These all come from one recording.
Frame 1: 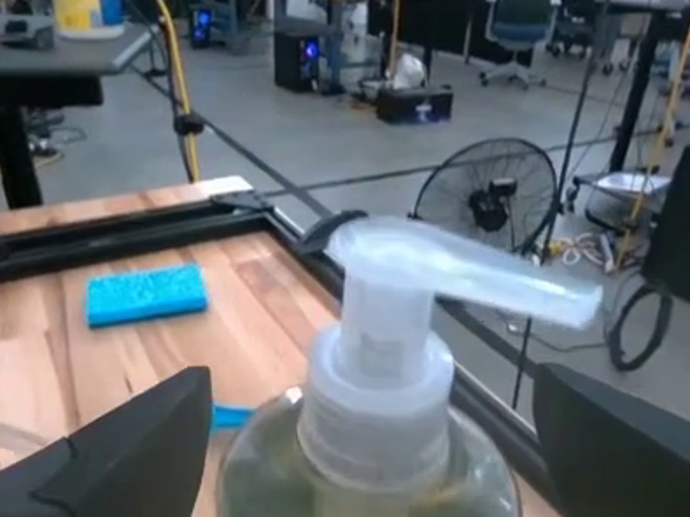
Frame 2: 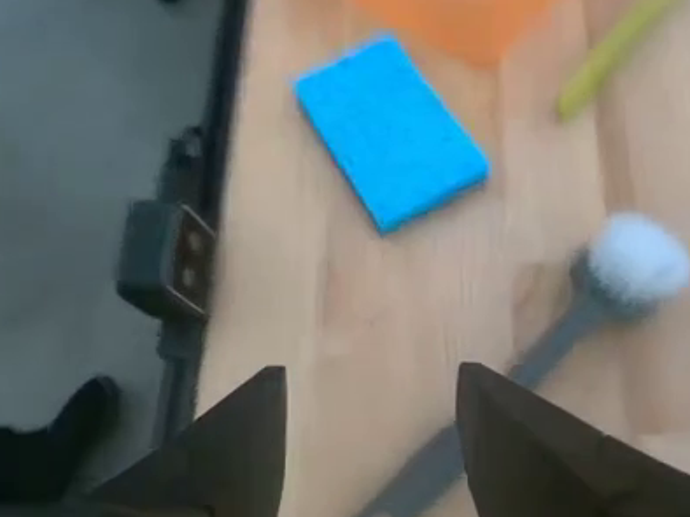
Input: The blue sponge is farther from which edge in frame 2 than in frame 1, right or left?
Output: Left.
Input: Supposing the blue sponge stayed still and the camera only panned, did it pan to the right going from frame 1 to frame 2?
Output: No.
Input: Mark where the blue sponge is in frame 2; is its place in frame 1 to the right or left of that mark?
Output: Left.
